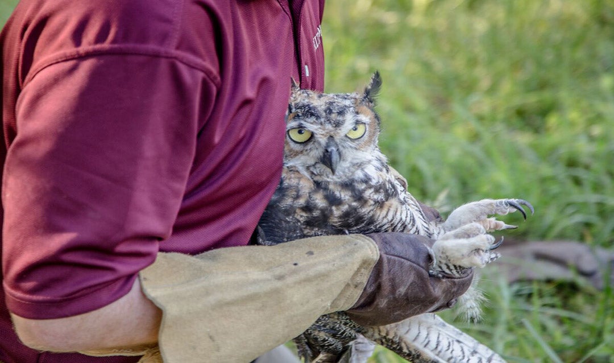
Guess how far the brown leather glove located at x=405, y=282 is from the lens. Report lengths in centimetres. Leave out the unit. 119.3
